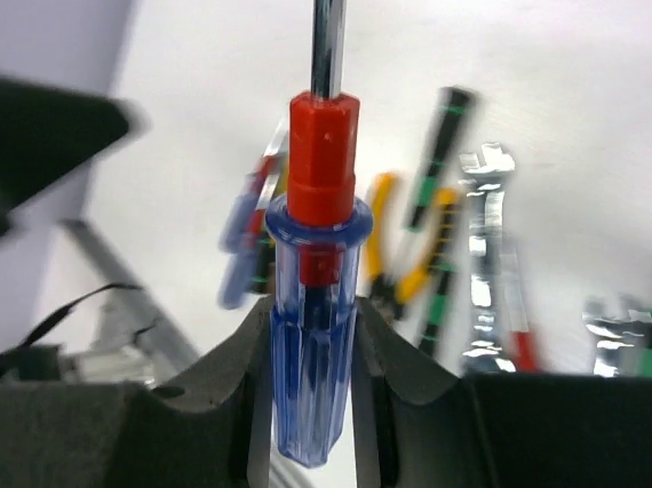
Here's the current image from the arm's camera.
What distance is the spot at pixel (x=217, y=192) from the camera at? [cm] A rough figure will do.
Roughly 45 cm.
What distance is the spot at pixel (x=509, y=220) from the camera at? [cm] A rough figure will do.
Roughly 28 cm.
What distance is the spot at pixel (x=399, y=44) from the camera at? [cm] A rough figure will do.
Roughly 33 cm.
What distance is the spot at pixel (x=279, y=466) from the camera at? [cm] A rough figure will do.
Roughly 40 cm.
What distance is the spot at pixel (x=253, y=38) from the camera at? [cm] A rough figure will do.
Roughly 42 cm.
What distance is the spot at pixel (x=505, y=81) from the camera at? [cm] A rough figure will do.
Roughly 28 cm.
